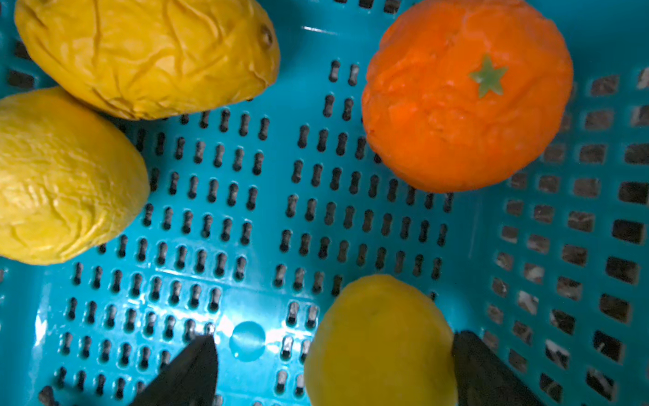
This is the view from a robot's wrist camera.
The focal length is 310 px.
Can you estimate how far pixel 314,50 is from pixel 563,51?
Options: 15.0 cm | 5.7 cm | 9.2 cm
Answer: 9.2 cm
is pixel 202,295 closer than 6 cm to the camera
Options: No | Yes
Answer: No
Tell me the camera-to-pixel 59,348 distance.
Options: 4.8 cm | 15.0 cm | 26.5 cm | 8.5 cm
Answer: 15.0 cm
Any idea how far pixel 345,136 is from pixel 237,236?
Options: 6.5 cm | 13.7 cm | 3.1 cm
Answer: 6.5 cm
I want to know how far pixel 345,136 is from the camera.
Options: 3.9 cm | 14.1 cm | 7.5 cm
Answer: 14.1 cm
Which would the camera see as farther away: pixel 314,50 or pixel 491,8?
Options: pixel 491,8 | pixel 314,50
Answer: pixel 314,50
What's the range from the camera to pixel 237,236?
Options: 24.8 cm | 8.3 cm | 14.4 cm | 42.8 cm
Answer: 14.4 cm
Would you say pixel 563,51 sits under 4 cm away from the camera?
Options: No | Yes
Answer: No
